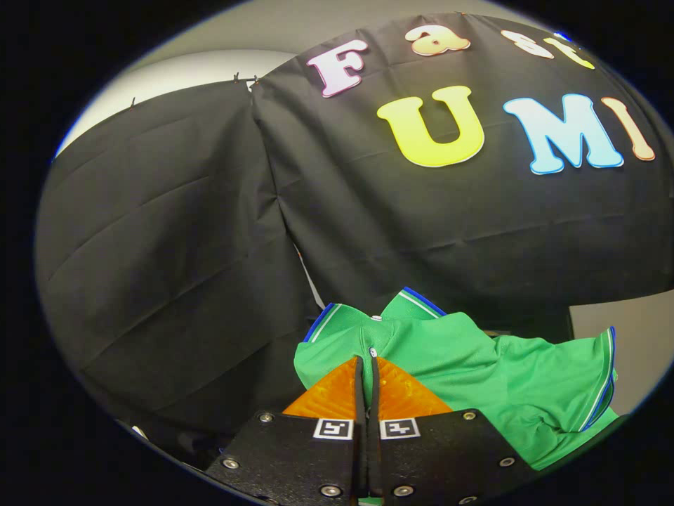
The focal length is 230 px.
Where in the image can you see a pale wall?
(197,70)

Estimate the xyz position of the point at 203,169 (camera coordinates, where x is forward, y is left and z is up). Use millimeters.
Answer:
(708, 514, 357)

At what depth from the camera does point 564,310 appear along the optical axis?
48.4cm

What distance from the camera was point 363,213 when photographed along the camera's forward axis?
0.774 metres

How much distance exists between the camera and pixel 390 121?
635 mm

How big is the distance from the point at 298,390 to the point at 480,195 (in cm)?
108.2

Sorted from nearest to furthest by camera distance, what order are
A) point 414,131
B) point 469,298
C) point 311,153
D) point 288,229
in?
point 414,131, point 469,298, point 311,153, point 288,229

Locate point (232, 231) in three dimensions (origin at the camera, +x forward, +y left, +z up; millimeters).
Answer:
(769, 379, 90)

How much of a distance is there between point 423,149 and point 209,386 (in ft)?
3.929

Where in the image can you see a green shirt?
(478, 372)

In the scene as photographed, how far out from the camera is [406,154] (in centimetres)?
65.5

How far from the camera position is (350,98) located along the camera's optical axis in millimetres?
651

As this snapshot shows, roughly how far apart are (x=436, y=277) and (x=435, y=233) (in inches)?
6.84

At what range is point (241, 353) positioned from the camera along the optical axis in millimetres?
723

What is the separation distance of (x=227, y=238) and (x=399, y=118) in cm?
74.6

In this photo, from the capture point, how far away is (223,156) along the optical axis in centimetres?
75.4

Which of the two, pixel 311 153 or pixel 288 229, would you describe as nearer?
pixel 311 153

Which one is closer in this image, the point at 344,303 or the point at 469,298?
the point at 469,298

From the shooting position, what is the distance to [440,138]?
583 mm

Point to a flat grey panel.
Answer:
(646, 337)
